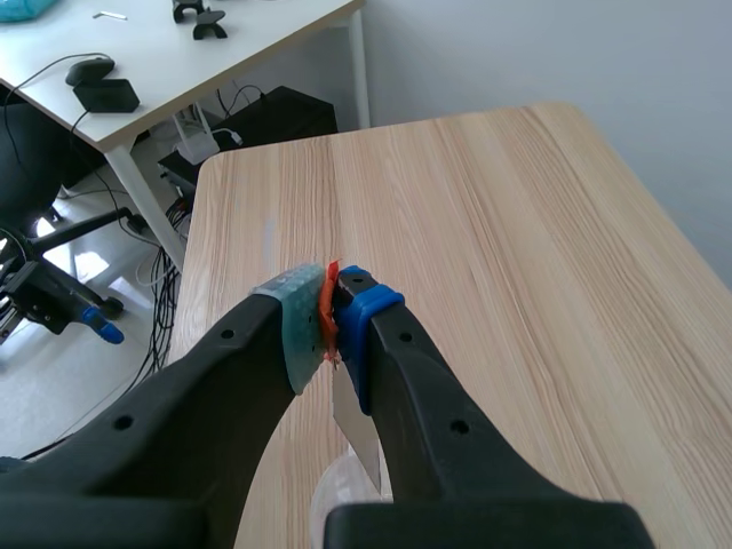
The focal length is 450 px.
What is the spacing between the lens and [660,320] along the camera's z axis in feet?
1.512

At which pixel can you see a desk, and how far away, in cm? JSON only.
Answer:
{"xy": [150, 69], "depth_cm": 91.5}

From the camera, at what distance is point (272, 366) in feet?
0.323

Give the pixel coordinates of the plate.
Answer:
(357, 437)

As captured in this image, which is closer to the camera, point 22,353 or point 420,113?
point 420,113

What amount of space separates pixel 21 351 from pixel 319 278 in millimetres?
1686

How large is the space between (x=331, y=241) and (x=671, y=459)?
41.3cm

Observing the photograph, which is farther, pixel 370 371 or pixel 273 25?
pixel 273 25

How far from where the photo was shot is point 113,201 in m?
1.806

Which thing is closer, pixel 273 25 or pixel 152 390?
pixel 152 390

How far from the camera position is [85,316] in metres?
0.330

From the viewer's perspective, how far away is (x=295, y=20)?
39.53 inches

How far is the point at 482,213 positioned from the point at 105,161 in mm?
1972

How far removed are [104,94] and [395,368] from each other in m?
0.912

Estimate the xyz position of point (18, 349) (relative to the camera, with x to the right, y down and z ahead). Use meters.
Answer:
(-1.114, 0.243, 1.387)

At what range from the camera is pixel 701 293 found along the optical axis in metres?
0.478

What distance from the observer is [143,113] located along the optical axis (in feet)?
2.635

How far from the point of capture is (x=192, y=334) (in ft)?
1.626

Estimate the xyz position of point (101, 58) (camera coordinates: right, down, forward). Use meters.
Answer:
(-0.564, -0.442, 0.915)
